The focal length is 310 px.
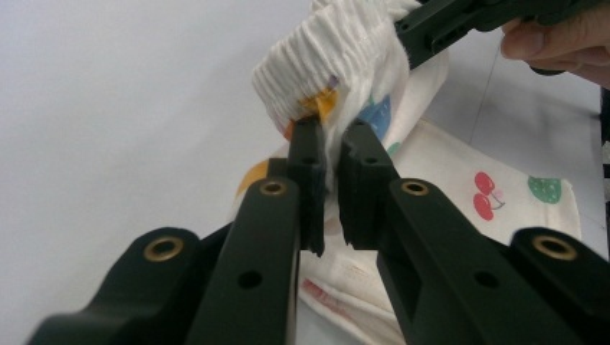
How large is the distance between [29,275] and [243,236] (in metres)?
0.108

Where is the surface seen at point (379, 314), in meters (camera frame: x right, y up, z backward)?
(0.034, -0.063, -0.138)

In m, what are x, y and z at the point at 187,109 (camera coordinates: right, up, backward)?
(-0.062, 0.033, -0.167)

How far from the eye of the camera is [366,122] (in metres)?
0.103

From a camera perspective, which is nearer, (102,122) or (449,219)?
(449,219)

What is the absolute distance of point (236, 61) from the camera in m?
0.194

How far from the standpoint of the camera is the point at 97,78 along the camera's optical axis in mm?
162

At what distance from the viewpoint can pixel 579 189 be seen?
21.8 cm

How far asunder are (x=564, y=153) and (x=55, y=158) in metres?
0.322

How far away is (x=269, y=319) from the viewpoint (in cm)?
4.4

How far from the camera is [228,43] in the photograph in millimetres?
200

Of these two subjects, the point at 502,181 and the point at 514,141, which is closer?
the point at 502,181

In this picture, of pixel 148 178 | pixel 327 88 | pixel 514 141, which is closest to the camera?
pixel 327 88

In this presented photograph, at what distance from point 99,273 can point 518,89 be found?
0.313m

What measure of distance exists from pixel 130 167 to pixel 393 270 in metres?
0.126

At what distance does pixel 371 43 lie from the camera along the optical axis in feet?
0.324

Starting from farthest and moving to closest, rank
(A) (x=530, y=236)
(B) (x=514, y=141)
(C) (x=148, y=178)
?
1. (B) (x=514, y=141)
2. (C) (x=148, y=178)
3. (A) (x=530, y=236)

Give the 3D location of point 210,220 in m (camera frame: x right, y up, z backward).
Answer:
(-0.042, -0.022, -0.142)

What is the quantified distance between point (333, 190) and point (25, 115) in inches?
5.83

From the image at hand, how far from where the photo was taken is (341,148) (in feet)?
0.315

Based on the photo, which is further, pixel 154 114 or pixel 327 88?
pixel 154 114

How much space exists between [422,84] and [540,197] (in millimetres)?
115

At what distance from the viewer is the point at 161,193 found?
0.142 meters
